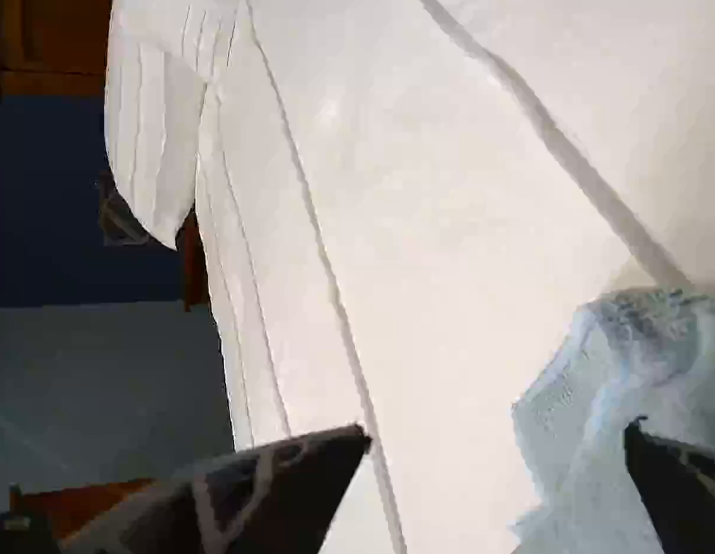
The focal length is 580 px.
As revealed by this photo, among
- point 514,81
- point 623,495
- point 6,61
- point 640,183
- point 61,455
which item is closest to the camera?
point 623,495

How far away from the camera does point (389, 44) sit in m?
0.366

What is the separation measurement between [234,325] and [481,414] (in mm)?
764

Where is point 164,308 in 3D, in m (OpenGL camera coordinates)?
(-0.859, -0.138, -2.690)

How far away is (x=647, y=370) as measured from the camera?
12.8cm

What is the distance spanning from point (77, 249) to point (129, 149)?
4.000 ft

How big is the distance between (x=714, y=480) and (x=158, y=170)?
1.358 meters

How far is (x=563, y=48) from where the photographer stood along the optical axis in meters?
0.200

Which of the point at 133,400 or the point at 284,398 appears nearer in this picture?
the point at 284,398

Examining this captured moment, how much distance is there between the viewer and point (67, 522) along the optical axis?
1617 mm

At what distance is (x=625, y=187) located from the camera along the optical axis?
0.551 feet

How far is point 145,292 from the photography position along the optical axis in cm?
263.4

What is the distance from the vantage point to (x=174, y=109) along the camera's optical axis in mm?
1229

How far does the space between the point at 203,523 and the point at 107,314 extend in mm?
2748

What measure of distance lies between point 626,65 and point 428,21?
16.1 centimetres

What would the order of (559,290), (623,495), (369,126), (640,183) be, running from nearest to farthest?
1. (623,495)
2. (640,183)
3. (559,290)
4. (369,126)

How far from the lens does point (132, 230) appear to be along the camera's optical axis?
201.1cm

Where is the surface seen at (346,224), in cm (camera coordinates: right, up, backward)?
(-1.1, 4.1, -45.0)

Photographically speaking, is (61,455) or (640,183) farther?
(61,455)

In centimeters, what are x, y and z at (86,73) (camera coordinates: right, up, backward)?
(-82.3, 60.4, -178.4)

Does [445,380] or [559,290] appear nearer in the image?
[559,290]

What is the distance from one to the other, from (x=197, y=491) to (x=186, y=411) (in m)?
2.416

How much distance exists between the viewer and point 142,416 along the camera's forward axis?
7.620ft
